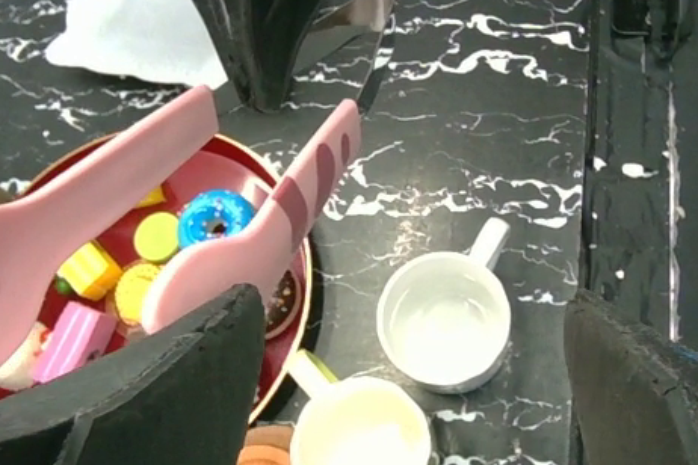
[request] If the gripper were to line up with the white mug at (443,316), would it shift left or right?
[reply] right
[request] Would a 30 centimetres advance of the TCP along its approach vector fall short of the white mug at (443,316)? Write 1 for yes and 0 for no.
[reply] 0
